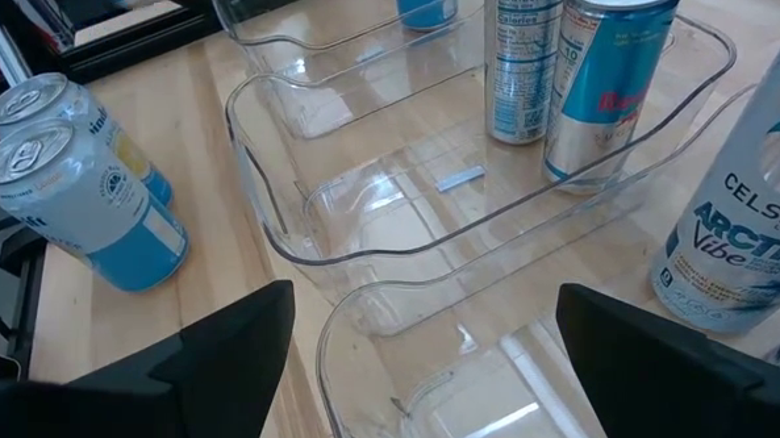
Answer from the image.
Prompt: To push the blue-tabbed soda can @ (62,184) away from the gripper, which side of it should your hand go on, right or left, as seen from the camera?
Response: Right

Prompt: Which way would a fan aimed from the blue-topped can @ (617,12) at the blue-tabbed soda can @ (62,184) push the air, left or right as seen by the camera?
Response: Left

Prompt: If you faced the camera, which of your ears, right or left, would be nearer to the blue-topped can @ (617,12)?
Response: Left

